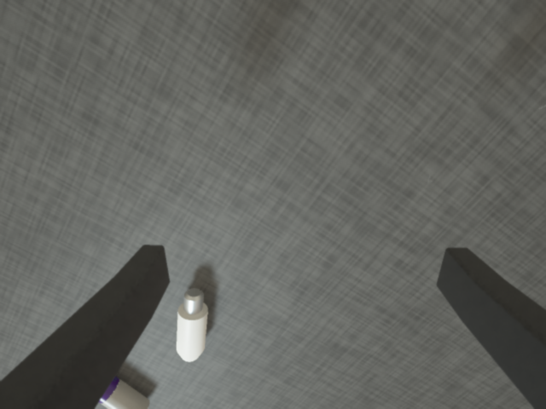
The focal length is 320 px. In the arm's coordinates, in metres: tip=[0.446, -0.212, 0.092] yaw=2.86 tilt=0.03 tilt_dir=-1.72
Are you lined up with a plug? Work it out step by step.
Plug: pixel (192, 325)
Where the gripper would land: (295, 205)
Error right in the picture ≈ -0.064 m
Error up in the picture ≈ -0.075 m
Picture right, in the arm's axes = (cos(yaw), sin(yaw)) = (cos(2.86), sin(2.86)) = (-0.961, 0.278)
Picture up, in the arm's axes = (-sin(yaw), cos(yaw)) = (-0.278, -0.961)
Move = error right × picture right + error up × picture up = -0.064 × (-0.961, 0.278) + (-0.075) × (-0.278, -0.961) = (0.082, 0.054) m
New position = tip + move = (0.446, -0.212) + (0.082, 0.054) = (0.528, -0.158) m
Distance to move = √(0.082² + 0.054²) = 0.098 m
Lined up (within 0.02 m)? 0.098 ≥ 0.02, so no
